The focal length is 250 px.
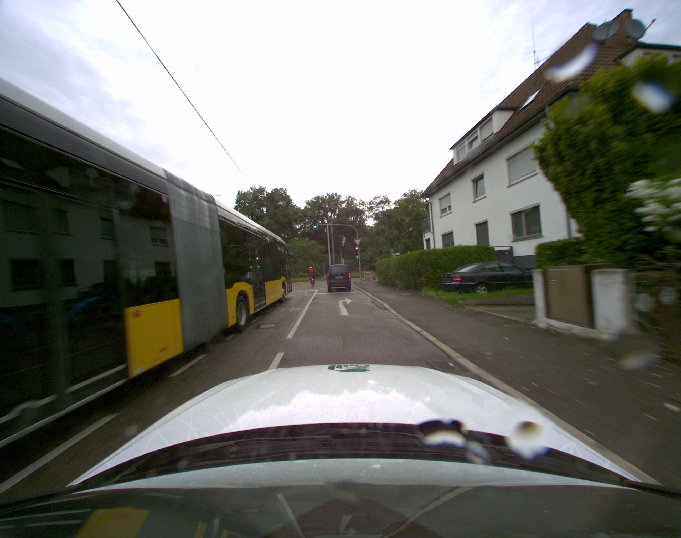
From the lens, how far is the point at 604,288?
4.15m

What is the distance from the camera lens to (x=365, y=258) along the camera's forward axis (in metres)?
47.3

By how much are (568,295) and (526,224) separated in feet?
30.1

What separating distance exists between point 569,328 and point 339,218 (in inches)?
1822

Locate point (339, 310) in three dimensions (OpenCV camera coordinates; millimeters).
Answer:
(-199, 1537, 9171)

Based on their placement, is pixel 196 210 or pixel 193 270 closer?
pixel 193 270

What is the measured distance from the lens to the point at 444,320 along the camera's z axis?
6871 mm

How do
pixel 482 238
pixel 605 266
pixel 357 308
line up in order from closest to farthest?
pixel 605 266, pixel 357 308, pixel 482 238

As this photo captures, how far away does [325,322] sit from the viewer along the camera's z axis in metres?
7.40

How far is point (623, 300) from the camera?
3.99 m

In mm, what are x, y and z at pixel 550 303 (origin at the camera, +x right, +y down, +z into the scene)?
(4184, 716, 5191)

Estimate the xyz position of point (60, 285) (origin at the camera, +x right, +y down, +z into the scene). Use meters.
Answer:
(-2.77, 0.18, 2.48)

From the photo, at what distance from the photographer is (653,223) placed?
381cm

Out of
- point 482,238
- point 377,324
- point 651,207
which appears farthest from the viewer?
point 482,238

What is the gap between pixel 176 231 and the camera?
4258 millimetres

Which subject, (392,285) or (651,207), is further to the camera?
(392,285)

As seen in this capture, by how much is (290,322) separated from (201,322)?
2.85 meters

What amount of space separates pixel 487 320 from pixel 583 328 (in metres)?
2.11

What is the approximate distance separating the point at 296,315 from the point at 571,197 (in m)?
7.50

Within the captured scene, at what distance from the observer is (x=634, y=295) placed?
411cm

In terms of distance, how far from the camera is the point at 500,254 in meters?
13.1

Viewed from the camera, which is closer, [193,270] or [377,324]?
[193,270]

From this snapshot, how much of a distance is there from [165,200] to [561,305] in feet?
24.0
